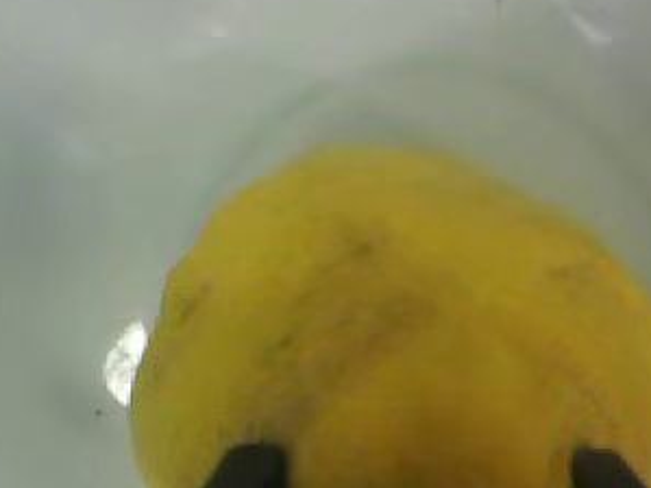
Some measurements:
[request] Guess how far the pear at (403, 404) is from the lens.
[reply] 10.8 cm
[request] does pixel (338, 367) sit closer to the lens than pixel (16, 232) does
[reply] yep
[request] What's the z-distance of pixel (449, 380) from the camera?
[reply] 11.0 cm
[request] How far away from the viewer does pixel (593, 218) sit?
[reply] 19.6 cm
[request] What is the depth value of pixel (347, 421)?
[reply] 10.9 cm
